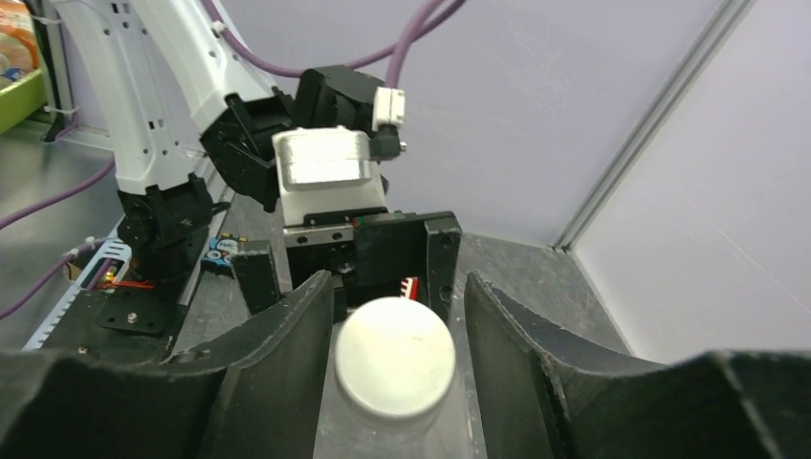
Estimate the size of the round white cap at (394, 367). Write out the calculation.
Physical span: about 3.8 cm
Edges: (394, 297), (394, 420)
Span in the image = 420 - 297 = 123 px
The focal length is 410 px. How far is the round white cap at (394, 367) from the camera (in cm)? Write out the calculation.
Depth = focal length * physical span / span in the image = 410 * 3.8 / 123 = 12.7 cm
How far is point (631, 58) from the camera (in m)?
0.723
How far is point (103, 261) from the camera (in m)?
0.522
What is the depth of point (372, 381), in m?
0.124
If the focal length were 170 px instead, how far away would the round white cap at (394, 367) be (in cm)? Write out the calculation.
Depth = focal length * physical span / span in the image = 170 * 3.8 / 123 = 5.3 cm
